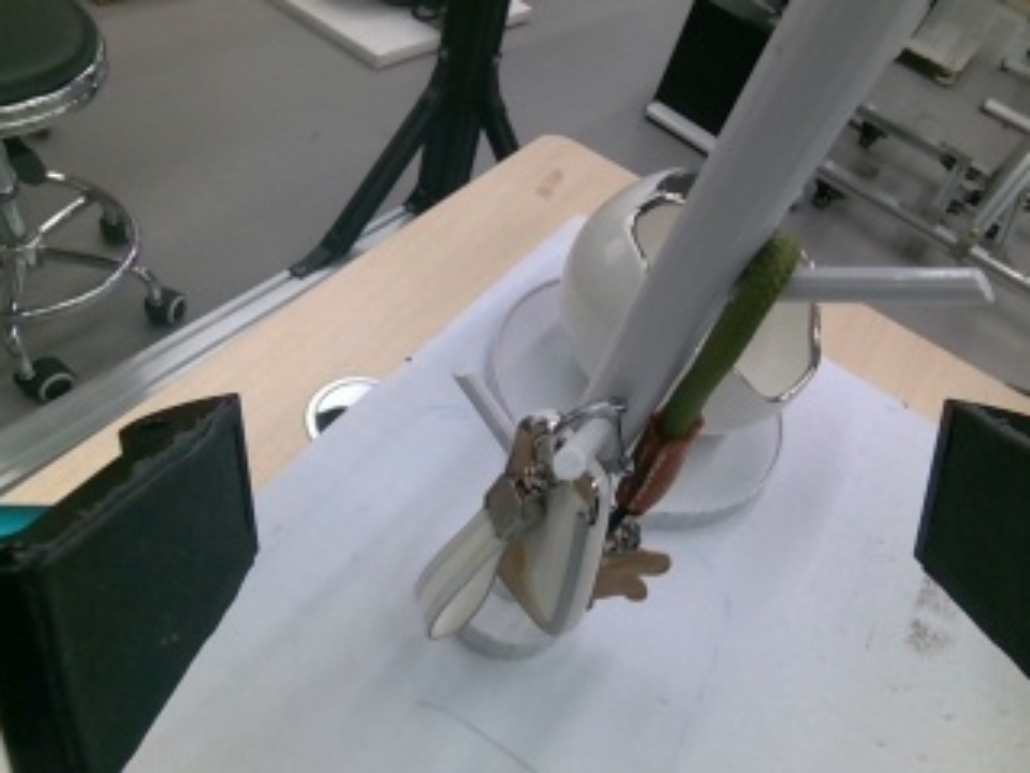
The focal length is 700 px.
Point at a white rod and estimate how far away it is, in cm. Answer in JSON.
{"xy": [838, 40], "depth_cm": 12.1}
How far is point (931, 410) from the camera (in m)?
0.48
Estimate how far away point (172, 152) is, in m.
1.42
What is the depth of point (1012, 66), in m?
3.30
